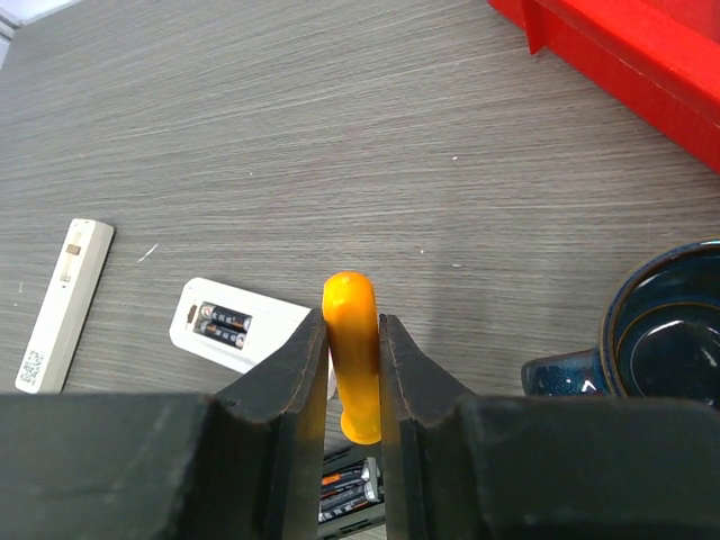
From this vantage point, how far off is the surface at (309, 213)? It's about 29.3 centimetres away.
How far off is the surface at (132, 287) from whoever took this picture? Somewhere near 35.6 centimetres.
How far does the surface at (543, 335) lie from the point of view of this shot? Approximately 20.9 centimetres.
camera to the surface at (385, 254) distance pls The surface at (385, 254) sits about 25.9 centimetres away.
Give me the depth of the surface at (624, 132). Somewhere near 21.6 centimetres.
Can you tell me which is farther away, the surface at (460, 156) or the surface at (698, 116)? the surface at (460, 156)
